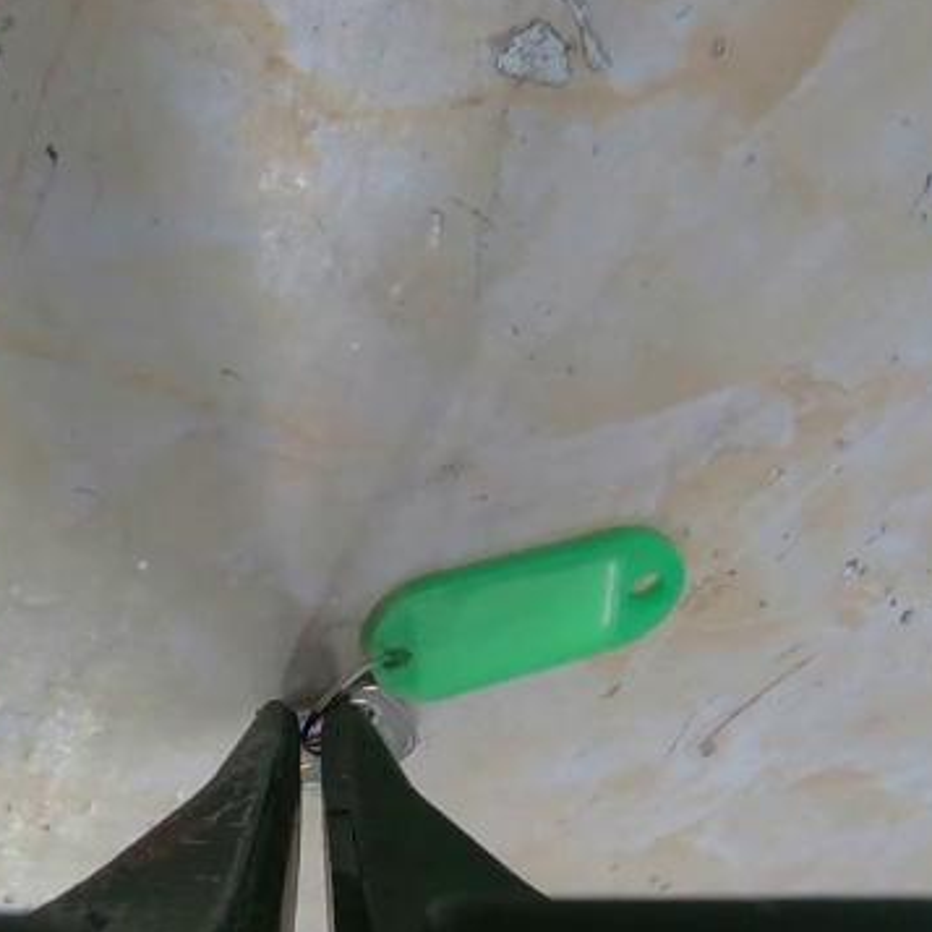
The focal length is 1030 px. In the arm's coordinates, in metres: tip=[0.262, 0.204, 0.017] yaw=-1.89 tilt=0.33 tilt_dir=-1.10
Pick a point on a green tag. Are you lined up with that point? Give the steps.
Green tag: at (473, 627)
Spot straight below the gripper: (308, 693)
Gap right in the image ~ 0.024 m
Gap up in the image ~ 0.011 m
Image right, in the arm's axes = (cos(yaw), sin(yaw)) = (cos(-1.89), sin(-1.89)) = (-0.314, -0.949)
Image up, in the arm's axes = (-sin(yaw), cos(yaw)) = (0.949, -0.314)
Move = gap right * image right + gap up * image up = 0.024 * (-0.314, -0.949) + 0.011 * (0.949, -0.314) = (0.003, -0.026) m
Goal = tip + move = (0.262, 0.204) + (0.003, -0.026) = (0.265, 0.178) m
Length of the move = sqrt(0.003**2 + (-0.026)**2) = 0.026 m
Lined up (within 0.02 m)? 0.026 >= 0.02, so no
